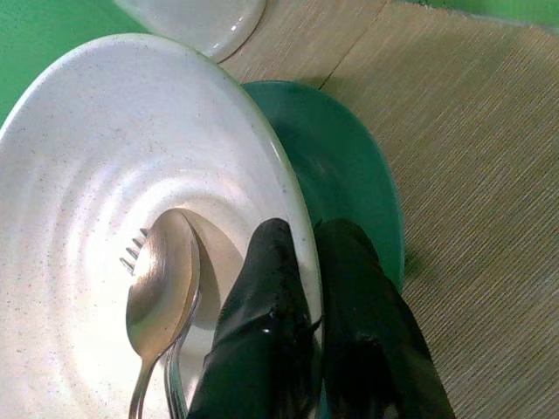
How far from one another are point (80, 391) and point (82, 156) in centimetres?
10.3

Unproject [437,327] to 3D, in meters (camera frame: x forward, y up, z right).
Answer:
(0.142, -0.049, 0.064)

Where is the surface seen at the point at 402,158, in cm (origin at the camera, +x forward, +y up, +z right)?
(17.6, 2.3, 6.1)

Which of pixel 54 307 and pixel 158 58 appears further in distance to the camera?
pixel 54 307

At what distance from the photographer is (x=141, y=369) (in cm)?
13.9

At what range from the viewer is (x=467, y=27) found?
185mm

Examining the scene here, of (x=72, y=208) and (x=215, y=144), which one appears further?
(x=72, y=208)

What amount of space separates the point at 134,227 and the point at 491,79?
0.185m

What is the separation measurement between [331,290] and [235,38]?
0.280 meters

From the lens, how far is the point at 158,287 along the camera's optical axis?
142 millimetres

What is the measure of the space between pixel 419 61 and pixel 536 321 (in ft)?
0.460

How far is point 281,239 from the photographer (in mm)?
76

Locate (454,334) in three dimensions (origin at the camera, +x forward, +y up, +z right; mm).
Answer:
(139, -51, 69)

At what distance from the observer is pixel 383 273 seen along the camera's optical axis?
0.231 ft

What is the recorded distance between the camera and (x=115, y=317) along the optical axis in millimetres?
166

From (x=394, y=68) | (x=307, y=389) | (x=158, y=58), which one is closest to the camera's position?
(x=307, y=389)

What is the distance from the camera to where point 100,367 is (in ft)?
0.518

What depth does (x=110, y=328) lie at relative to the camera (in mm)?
165

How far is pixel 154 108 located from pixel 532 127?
0.519 feet

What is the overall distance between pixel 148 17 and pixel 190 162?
8.33 inches

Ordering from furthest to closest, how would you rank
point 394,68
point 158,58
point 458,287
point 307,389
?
1. point 394,68
2. point 458,287
3. point 158,58
4. point 307,389

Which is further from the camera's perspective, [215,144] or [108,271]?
[108,271]

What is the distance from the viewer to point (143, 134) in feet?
0.483
